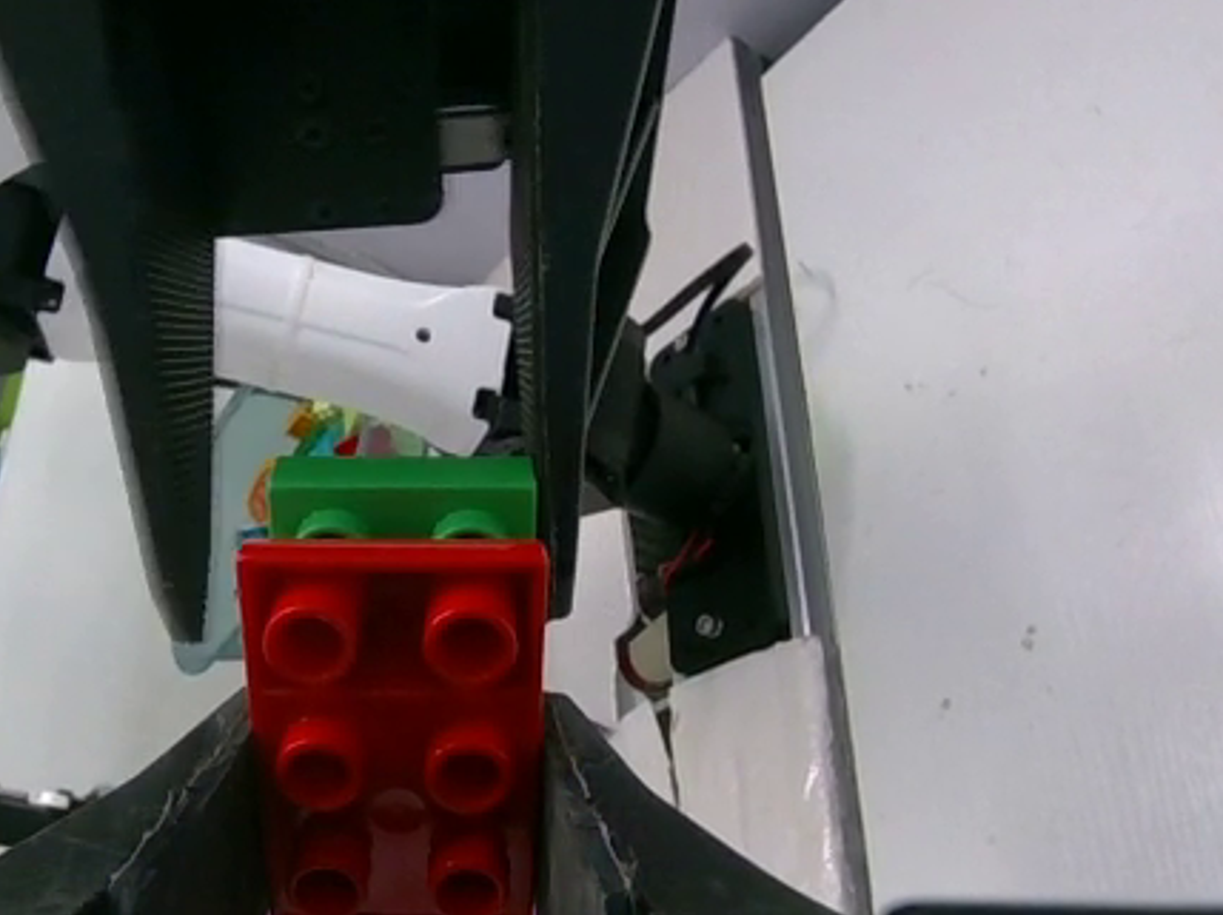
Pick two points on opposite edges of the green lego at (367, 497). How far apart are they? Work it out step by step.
Real span ≈ 3.1 cm
Opposite edges: (272, 497), (534, 497)
Apparent span = 534 − 272 = 262 px
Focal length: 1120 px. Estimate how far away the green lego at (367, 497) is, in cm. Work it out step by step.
Depth = focal length × real span / apparent span = 1120 × 3.1 / 262 = 13.3 cm
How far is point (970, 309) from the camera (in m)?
0.475
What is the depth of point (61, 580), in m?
1.902
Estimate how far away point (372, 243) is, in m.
0.840
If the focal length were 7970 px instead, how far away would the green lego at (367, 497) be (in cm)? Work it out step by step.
Depth = focal length × real span / apparent span = 7970 × 3.1 / 262 = 94.3 cm
